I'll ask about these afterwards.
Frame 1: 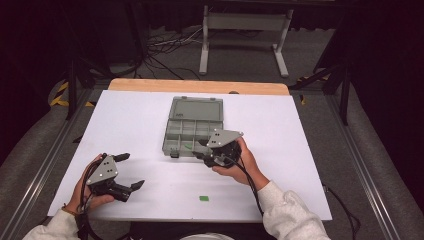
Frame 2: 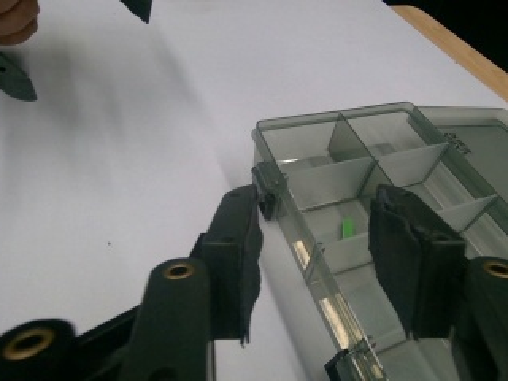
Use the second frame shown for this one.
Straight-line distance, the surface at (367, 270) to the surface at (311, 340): 2.2 inches.
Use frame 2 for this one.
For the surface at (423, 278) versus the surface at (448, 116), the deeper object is the surface at (448, 116).
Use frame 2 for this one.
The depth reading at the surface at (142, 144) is 10.4 inches.
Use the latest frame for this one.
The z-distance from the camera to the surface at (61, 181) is 9.3 inches.
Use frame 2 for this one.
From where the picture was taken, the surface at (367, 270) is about 8.2 inches away.
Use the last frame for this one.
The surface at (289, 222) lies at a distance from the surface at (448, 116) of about 7.6 inches.
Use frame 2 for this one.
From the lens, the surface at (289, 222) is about 7.9 inches away.
